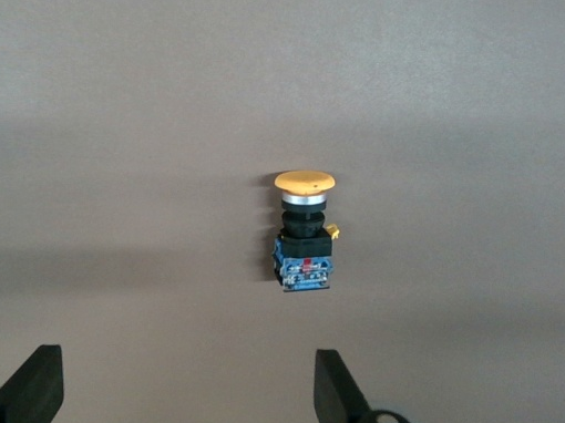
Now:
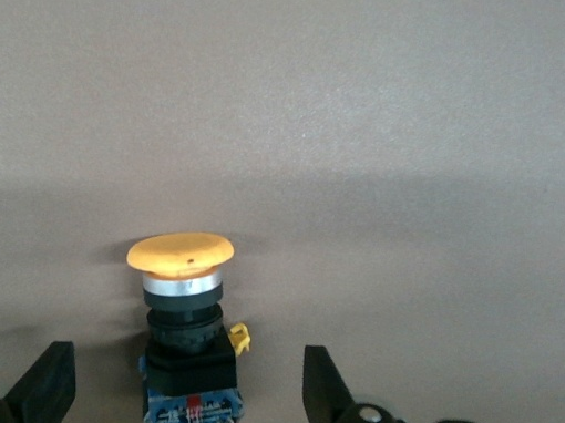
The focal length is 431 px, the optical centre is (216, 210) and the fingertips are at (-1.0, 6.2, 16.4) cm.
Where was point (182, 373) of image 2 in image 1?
[302, 246]
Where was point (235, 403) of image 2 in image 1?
[329, 265]
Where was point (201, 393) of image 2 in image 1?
[311, 257]
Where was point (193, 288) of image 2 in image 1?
[311, 201]
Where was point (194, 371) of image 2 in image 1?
[308, 245]
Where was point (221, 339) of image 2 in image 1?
[323, 230]
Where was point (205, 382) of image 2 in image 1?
[313, 252]
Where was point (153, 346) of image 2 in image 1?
[285, 232]
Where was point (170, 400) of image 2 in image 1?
[295, 260]
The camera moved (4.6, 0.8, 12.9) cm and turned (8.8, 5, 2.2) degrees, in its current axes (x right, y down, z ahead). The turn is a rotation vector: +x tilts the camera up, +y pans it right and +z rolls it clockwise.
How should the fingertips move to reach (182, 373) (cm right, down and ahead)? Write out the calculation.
In image 1: (302, 246)
Lens distortion: small
Corrected for the turn = (302, 246) rotated by (-8.8, -5, -2.2) degrees = (268, 310)
Shift in x = 268 - 182 = 86 px
Pixels from centre = 268 - 216 = 52 px
Depth = (focal length * move right - pixels from centre * move ahead) / shift = (431 * 4.6 - 52 * 12.9) / 86 = (1982.6 - 670.8) / 86 = 1311.8 / 86 = 15.3 cm
Right of the camera = (x - centre x) * depth / focal length = (182 - 216) * 15.3 / 431 = -1.2 cm
Down from the camera = (y - centre y) * depth / focal length = (373 - 210) * 15.3 / 431 = 5.8 cm
Offset = (right, down, depth) - fingertips = (-1.2, 5.8, 15.3) - (-1.0, 6.2, 16.4) = (-0.2, -0.4, -1.1) cm
Between the fingers? yes
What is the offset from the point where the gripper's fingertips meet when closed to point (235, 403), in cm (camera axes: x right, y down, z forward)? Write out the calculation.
In image 1: (329, 265)
Lens distortion: small
Corrected for the turn = (329, 265) rotated by (-8.8, -5, -2.2) degrees = (296, 329)
Shift in y = 329 - 403 = -74 px
Pixels from centre = 329 - 210 = 119 px
Depth = (focal length * move down - pixels from centre * move ahead) / shift = (431 * 0.8 - 119 * 12.9) / (-74) = (344.8 - 1535.1) / (-74) = -1190.3 / (-74) = 16.1 cm
Right of the camera = (x - centre x) * depth / focal length = (235 - 216) * 16.1 / 431 = 0.7 cm
Down from the camera = (y - centre y) * depth / focal length = (403 - 210) * 16.1 / 431 = 7.2 cm
Offset = (right, down, depth) - fingertips = (0.7, 7.2, 16.1) - (-1.0, 6.2, 16.4) = (1.7, 1.0, -0.3) cm
Between the fingers? maybe
